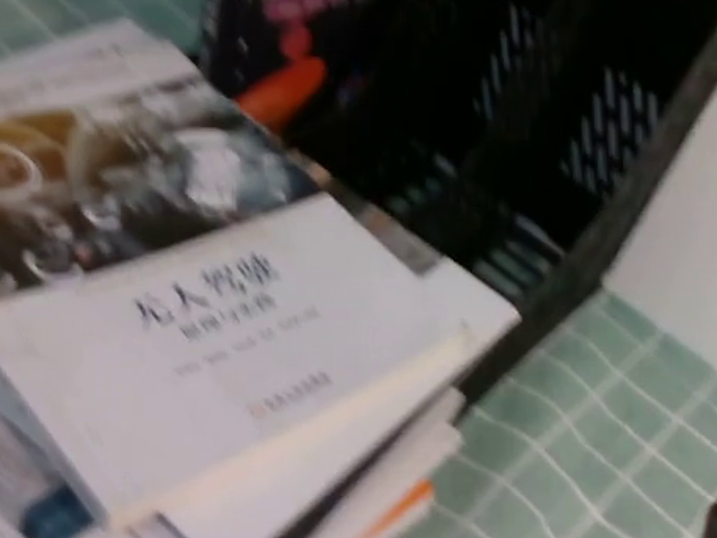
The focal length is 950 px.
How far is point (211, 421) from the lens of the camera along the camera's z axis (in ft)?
1.12

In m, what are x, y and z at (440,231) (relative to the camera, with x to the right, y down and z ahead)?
(0.047, -0.022, 0.543)

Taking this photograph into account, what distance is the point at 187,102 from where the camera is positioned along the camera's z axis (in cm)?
47.9

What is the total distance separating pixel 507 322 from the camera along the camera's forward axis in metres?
0.44

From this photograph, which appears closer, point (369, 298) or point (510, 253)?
point (369, 298)

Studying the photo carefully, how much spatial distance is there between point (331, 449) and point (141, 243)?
0.12m

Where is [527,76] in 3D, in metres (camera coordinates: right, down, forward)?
(0.094, -0.108, 0.531)

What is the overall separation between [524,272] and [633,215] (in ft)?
0.27

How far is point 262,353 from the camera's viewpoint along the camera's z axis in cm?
37.1

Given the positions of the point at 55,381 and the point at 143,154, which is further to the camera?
the point at 143,154

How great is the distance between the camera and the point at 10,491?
31.8cm

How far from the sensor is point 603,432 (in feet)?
1.83

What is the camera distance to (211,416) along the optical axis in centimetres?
34.2

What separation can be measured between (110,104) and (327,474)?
21.6 centimetres

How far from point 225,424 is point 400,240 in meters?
0.15

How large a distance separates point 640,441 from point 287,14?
0.32 m

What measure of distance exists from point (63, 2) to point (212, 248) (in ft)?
1.30

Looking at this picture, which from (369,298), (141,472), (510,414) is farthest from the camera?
(510,414)

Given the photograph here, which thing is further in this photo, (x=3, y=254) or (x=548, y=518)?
(x=548, y=518)

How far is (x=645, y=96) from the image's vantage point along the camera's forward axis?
568 millimetres

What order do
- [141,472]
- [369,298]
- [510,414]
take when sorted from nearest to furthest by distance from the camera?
1. [141,472]
2. [369,298]
3. [510,414]

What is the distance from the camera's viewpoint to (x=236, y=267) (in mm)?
400

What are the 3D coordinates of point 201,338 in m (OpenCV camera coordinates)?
(-0.061, 0.027, 0.367)
